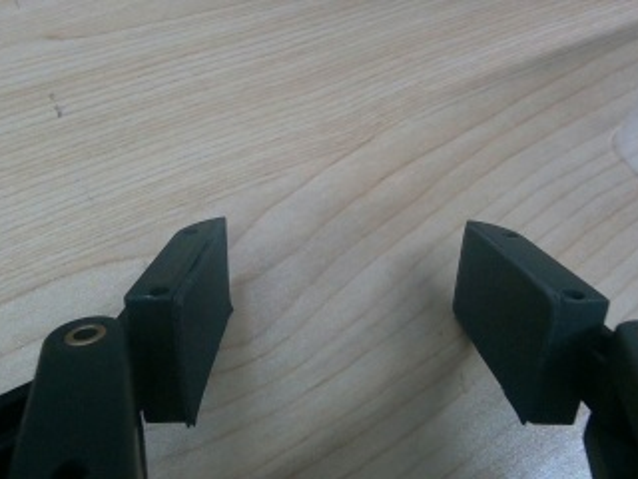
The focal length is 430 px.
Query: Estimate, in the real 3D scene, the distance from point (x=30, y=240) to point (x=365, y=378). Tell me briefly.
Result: About 9.5 centimeters apart.
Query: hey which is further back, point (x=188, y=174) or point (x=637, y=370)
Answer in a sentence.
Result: Point (x=188, y=174) is more distant.
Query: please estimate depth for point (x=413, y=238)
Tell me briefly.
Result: About 11.8 centimeters from the camera.
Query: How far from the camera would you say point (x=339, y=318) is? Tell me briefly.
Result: Looks like 10.7 centimeters.
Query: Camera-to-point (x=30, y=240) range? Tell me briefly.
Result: About 11.4 centimeters from the camera.
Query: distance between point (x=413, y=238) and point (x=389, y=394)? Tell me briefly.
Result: Roughly 4.2 centimeters in a straight line.
